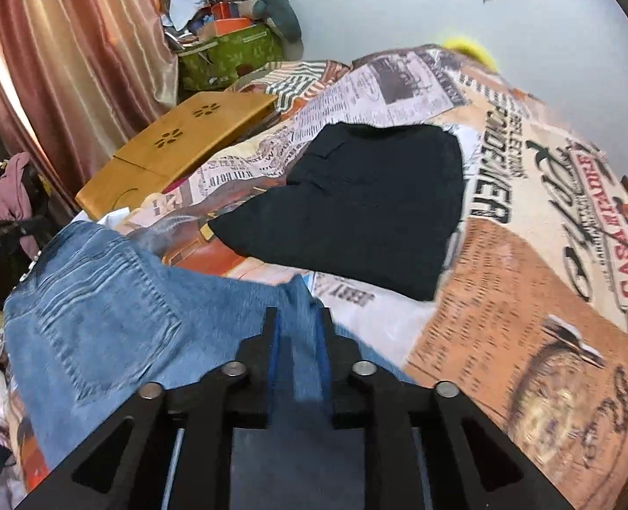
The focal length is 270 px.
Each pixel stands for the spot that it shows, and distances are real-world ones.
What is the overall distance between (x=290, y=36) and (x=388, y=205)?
1.47m

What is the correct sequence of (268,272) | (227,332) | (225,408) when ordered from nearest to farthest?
(225,408)
(227,332)
(268,272)

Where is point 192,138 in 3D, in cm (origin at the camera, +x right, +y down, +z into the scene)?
(-26.7, -26.1, 51.6)

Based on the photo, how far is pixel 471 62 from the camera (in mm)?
388

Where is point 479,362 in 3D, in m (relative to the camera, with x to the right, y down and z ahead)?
(0.111, 0.071, 0.144)

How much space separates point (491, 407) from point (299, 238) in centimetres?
21.1

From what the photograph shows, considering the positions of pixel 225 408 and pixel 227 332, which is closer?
pixel 225 408

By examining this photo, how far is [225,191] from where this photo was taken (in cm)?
33.8

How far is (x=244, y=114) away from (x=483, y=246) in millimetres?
566

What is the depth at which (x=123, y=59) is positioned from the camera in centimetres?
87.5

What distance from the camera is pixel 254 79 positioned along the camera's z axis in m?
0.76

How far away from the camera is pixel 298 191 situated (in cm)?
29.2

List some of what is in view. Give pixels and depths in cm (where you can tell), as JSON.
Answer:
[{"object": "jeans", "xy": [96, 311]}, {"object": "newspaper-print bedspread", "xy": [544, 268]}, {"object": "folded black garment", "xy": [355, 206], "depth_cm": 25.0}]

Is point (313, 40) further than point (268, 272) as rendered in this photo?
Yes

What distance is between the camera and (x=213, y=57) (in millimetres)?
1022

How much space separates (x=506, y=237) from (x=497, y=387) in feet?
0.42

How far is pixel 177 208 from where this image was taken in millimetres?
309

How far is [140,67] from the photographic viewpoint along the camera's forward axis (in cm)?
97.8
